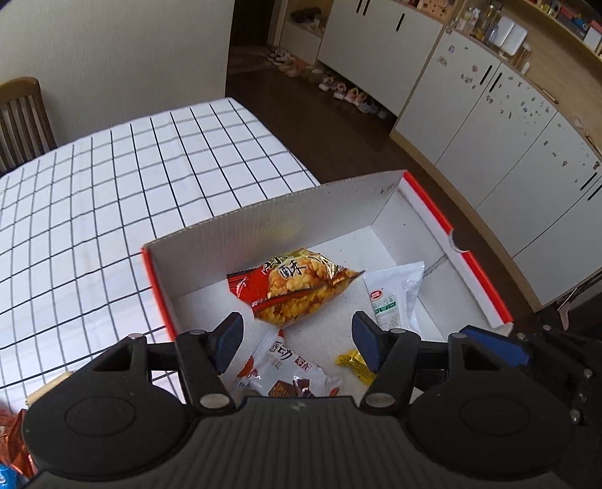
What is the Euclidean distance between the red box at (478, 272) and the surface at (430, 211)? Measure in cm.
8.0 centimetres
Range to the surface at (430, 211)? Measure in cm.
26.8 centimetres
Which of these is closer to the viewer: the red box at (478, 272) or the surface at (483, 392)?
the surface at (483, 392)
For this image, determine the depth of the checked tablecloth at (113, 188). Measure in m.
0.314 metres
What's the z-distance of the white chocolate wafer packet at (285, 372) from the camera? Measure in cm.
22.4 centimetres
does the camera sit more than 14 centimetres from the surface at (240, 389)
yes
